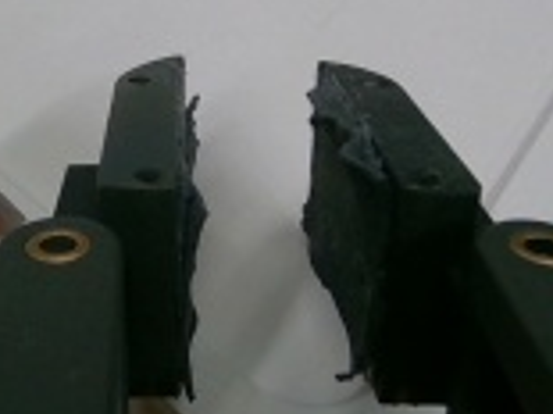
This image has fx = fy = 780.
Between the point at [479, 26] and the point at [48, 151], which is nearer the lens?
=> point at [48, 151]
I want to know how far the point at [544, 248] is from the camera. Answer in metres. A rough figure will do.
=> 0.08
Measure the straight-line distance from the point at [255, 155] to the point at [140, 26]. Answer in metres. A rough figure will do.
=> 0.03
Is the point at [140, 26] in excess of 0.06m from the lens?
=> yes
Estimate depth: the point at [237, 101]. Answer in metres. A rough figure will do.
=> 0.12
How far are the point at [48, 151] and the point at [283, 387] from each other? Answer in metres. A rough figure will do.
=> 0.04
